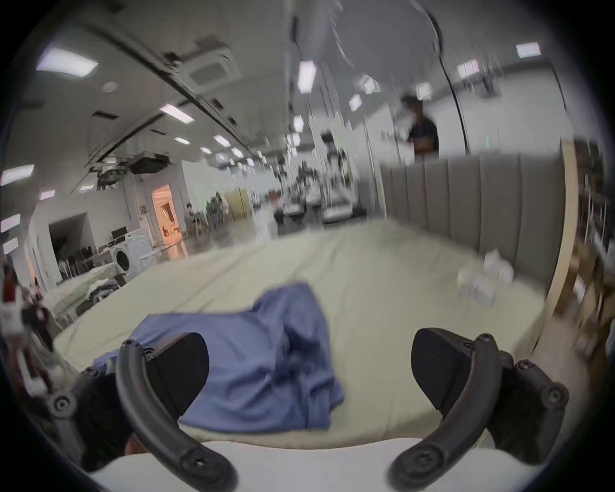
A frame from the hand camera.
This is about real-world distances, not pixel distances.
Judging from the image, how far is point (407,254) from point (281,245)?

Estimated: 0.689 metres.

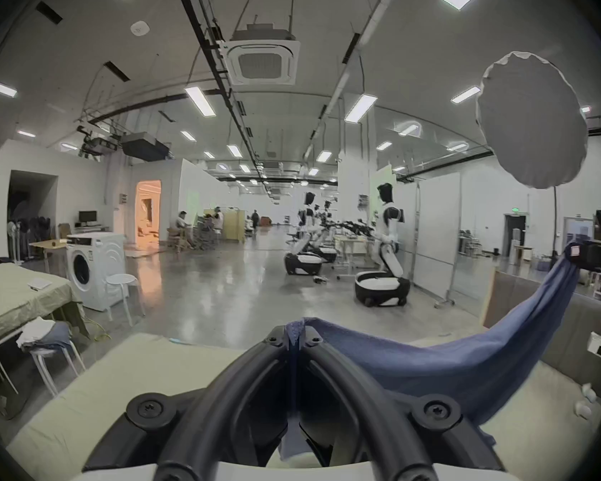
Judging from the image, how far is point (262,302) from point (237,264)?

Estimated: 2.282 metres.

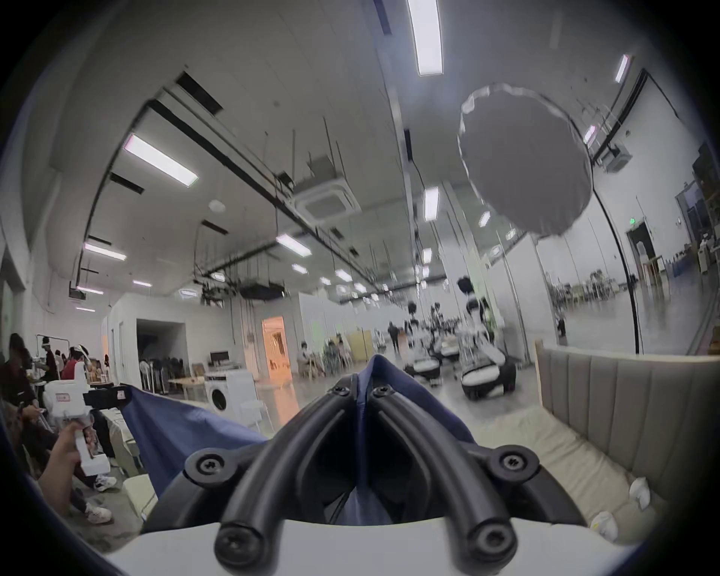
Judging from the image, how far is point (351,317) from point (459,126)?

Estimated: 7.693 metres.

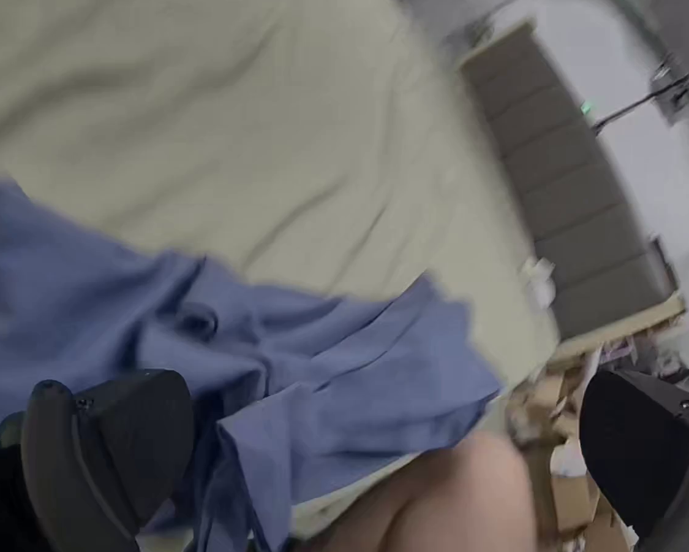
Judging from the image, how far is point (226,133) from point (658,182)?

Estimated: 7.872 metres.

